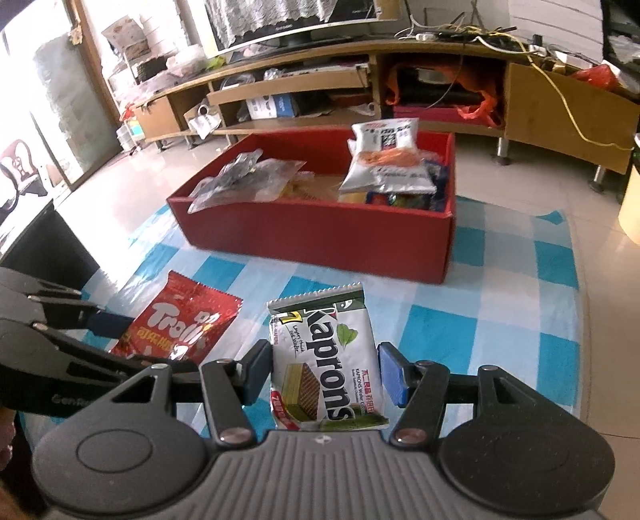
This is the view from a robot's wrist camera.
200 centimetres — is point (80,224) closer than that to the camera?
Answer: Yes
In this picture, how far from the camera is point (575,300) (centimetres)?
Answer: 19.5
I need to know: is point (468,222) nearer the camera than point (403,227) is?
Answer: No
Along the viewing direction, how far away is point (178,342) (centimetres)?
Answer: 18.3
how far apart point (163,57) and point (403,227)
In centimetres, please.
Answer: 195.7
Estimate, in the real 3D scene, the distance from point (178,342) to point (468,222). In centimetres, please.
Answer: 29.0
